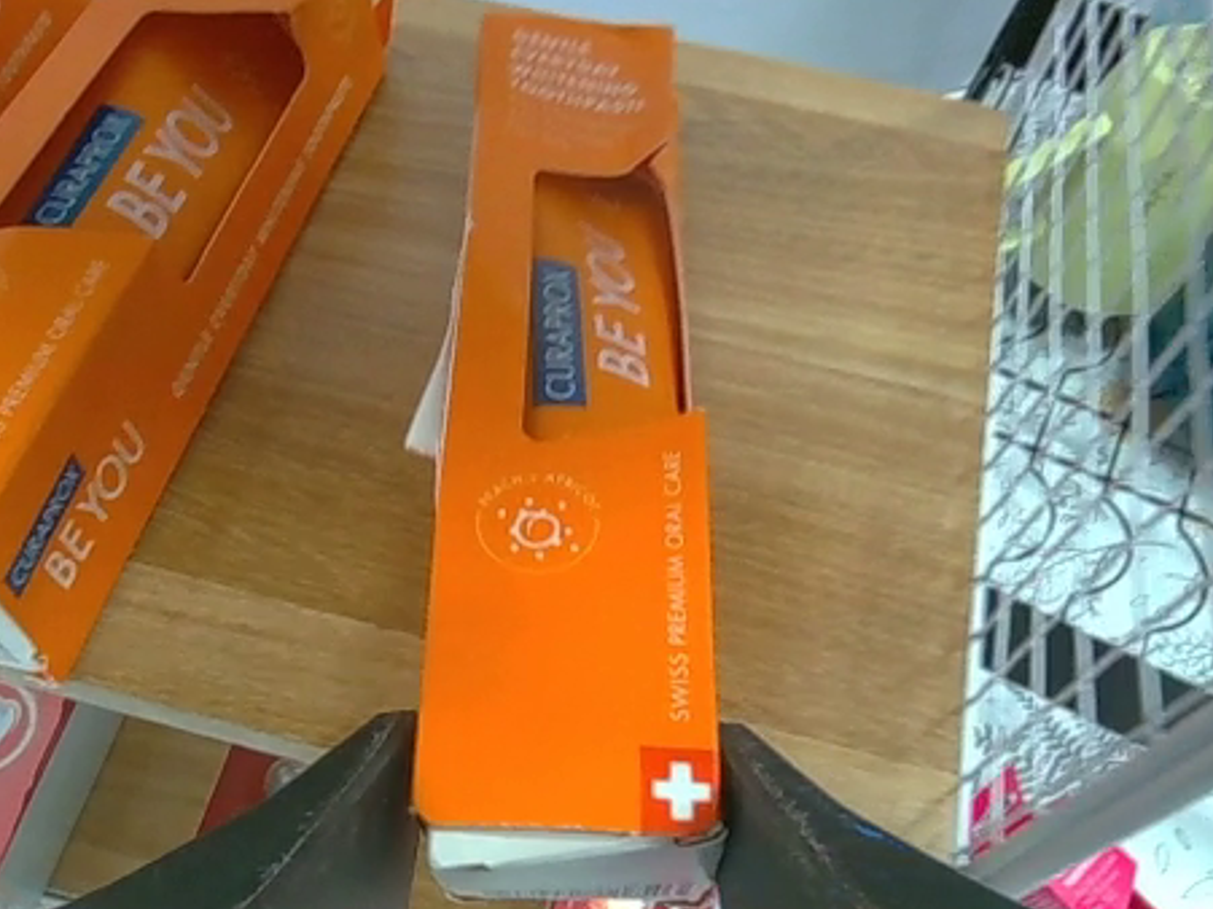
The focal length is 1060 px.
gripper opening for the orange toothpaste box near column 566, row 781 (centimeters) = 3.7
the orange toothpaste box near column 566, row 781 depth value (centimeters) = 12.7
